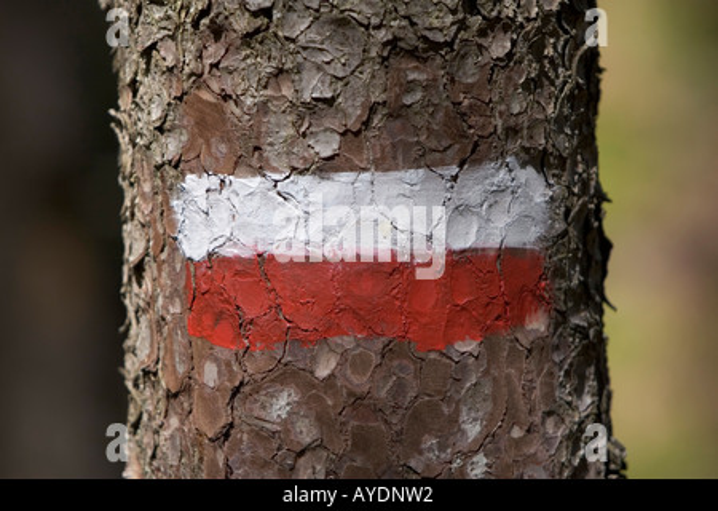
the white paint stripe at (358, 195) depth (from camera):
544 mm
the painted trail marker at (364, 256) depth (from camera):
546 mm
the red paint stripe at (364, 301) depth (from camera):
549 mm
